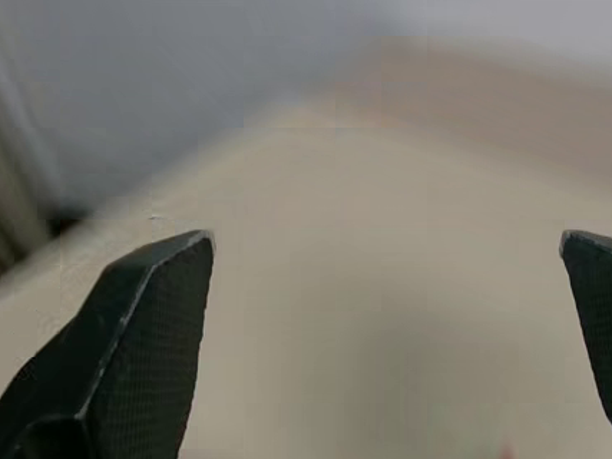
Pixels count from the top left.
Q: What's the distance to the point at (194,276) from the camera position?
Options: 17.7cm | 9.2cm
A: 9.2cm
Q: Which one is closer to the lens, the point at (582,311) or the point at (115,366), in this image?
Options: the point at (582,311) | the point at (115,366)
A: the point at (115,366)
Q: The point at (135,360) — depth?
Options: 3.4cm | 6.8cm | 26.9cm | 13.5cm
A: 6.8cm
